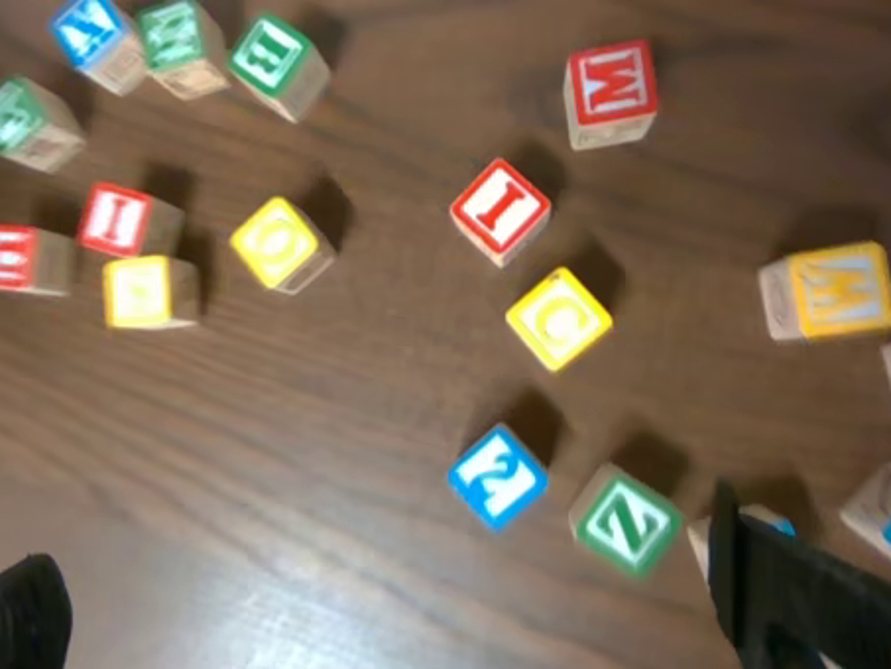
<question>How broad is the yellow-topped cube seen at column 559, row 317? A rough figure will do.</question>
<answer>31 millimetres</answer>
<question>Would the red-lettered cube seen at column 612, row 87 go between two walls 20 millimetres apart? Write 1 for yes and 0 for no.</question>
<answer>0</answer>
